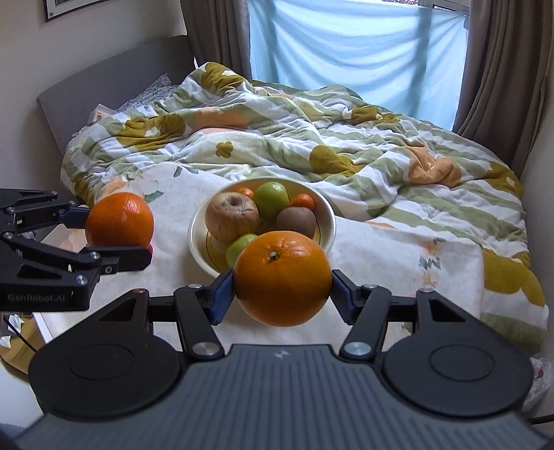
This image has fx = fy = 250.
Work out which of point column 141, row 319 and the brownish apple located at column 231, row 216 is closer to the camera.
Point column 141, row 319.

